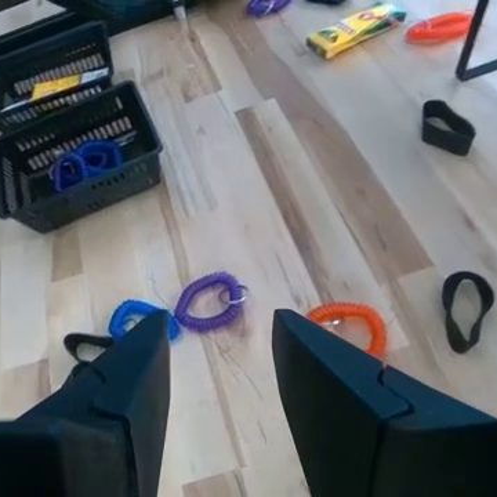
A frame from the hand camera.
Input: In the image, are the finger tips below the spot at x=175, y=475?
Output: no
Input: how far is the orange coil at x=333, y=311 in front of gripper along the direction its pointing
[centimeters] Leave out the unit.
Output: 19.4
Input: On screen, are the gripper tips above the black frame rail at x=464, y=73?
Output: no
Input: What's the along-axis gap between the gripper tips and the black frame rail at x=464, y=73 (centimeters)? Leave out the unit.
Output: 35.2
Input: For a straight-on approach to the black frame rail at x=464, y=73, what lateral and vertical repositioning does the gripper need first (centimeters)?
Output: 24.9 to the right and 6.4 up
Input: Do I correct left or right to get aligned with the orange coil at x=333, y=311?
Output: right
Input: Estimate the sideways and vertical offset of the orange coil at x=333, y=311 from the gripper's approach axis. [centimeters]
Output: 9.6 to the right and 10.1 down
